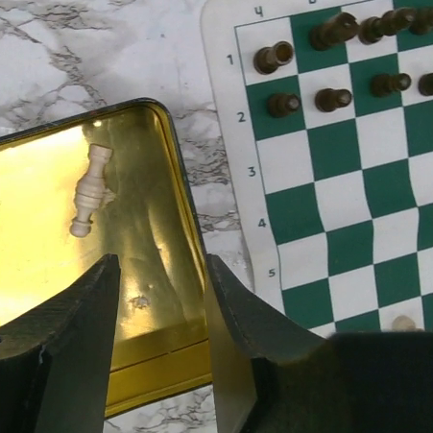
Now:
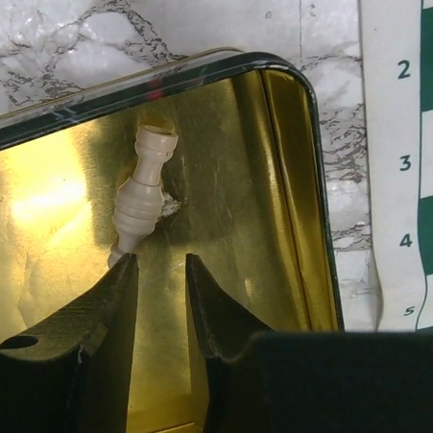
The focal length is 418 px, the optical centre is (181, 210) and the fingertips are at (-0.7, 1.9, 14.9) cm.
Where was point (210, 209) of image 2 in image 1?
[134, 199]
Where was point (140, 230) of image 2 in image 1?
[92, 205]
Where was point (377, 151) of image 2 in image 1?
[234, 164]
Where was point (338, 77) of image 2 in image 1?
[204, 121]
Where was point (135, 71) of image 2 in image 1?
[86, 111]
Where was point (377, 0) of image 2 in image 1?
[220, 80]
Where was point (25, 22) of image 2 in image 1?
[28, 89]
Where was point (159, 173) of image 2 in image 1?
[102, 170]
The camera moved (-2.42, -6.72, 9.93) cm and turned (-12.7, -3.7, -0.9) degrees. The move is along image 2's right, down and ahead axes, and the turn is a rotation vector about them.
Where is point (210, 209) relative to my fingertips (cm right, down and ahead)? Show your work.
In image 1: (134, 199)
Lens distortion: small
Corrected for the turn = (134, 199) rotated by (12.7, 3.7, 0.9) degrees = (161, 104)
Disparity in y = 104 - 209 = -105 px
Pixels from centre = 104 - 210 = -106 px
Depth = (focal length * move down - pixels from centre * move ahead) / disparity = (418 * (-6.72) - (-106) * 9.93) / (-105) = (-2808.96 - (-1052.58)) / (-105) = -1756.38 / (-105) = 16.7 cm
Right of the camera = (x - centre x) * depth / focal length = (210 - 181) * 16.7 / 418 = 1.2 cm
Down from the camera = (y - centre y) * depth / focal length = (209 - 210) * 16.7 / 418 = 0.0 cm
Offset = (right, down, depth) - fingertips = (1.2, 0.0, 16.7) - (-0.7, 1.9, 14.9) = (1.9, -1.9, 1.8) cm
Between the fingers? no
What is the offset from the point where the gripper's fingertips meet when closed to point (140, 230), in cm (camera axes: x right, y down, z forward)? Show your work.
In image 1: (92, 205)
Lens distortion: small
Corrected for the turn = (92, 205) rotated by (12.7, 3.7, 0.9) degrees = (119, 110)
Disparity in y = 110 - 230 = -120 px
Pixels from centre = 110 - 210 = -100 px
Depth = (focal length * move down - pixels from centre * move ahead) / disparity = (418 * (-6.72) - (-100) * 9.93) / (-120) = (-2808.96 - (-993)) / (-120) = -1815.96 / (-120) = 15.1 cm
Right of the camera = (x - centre x) * depth / focal length = (140 - 181) * 15.1 / 418 = -1.5 cm
Down from the camera = (y - centre y) * depth / focal length = (230 - 210) * 15.1 / 418 = 0.7 cm
Offset = (right, down, depth) - fingertips = (-1.5, 0.7, 15.1) - (-0.7, 1.9, 14.9) = (-0.8, -1.2, 0.2) cm
Between the fingers? maybe
